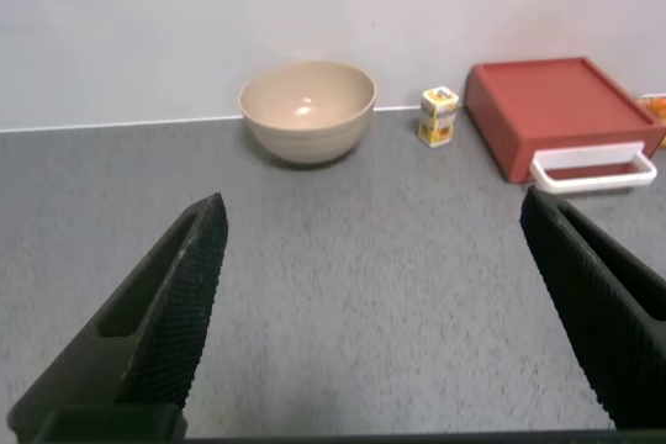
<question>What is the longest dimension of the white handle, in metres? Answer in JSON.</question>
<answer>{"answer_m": 0.158}</answer>
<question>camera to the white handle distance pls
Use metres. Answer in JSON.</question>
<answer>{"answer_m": 0.529}</answer>
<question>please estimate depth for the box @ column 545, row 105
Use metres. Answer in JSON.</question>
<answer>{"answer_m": 0.571}</answer>
